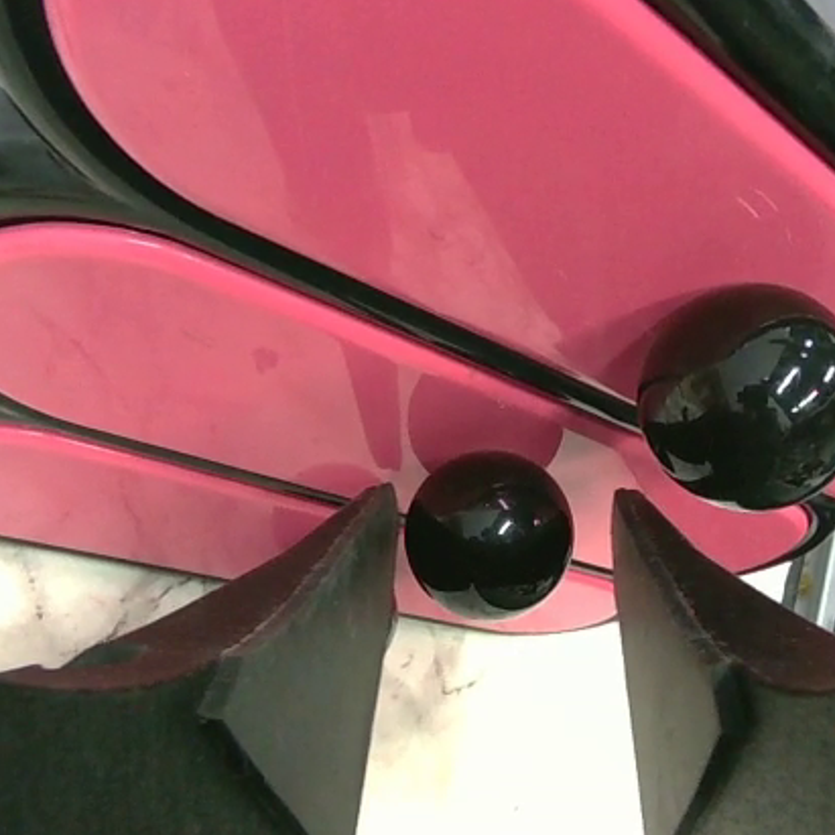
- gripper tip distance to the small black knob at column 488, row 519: 0.016 m
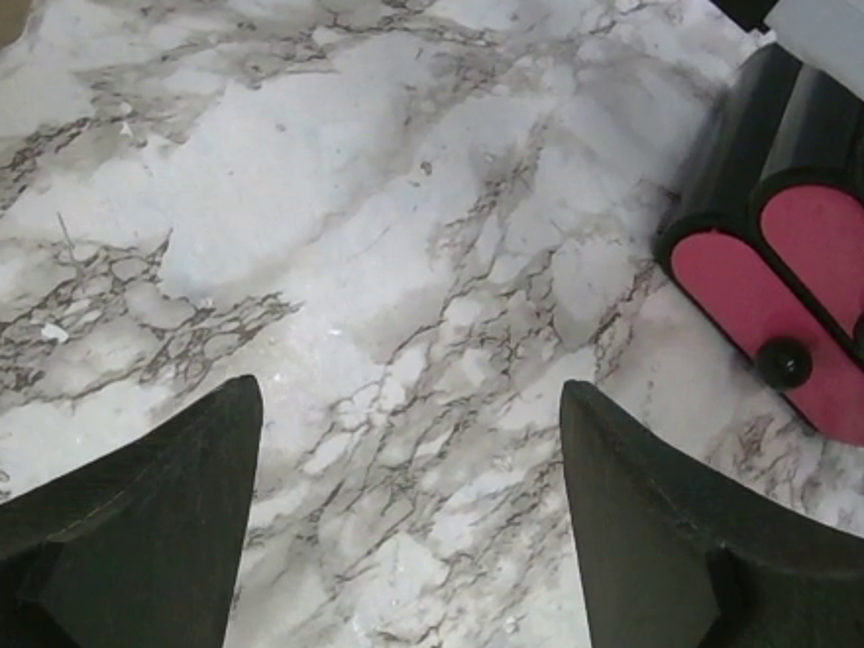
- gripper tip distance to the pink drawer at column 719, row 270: 0.321 m
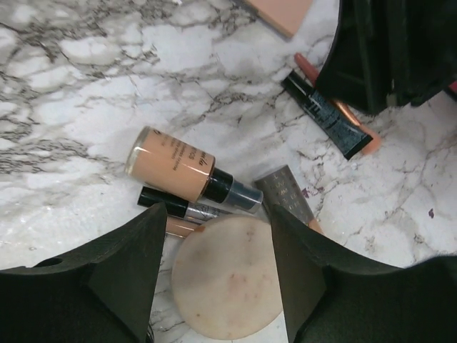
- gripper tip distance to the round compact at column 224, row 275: 0.067 m
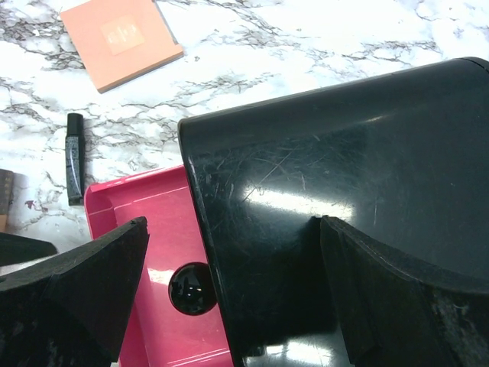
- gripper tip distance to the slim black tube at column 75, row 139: 0.249 m
